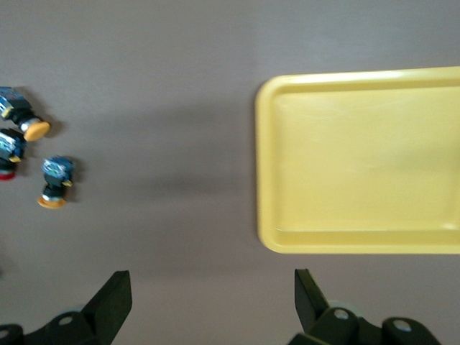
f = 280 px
<question>For a straight-on approach to the yellow tray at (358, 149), what lateral and vertical repositioning does the gripper need first? Measure in metres.</question>
<answer>0.197 right / 0.067 up</answer>
<question>How much farther forward along the gripper's pointing direction is the yellow tray than the fingertips? Measure in metres.</question>
<answer>0.246</answer>
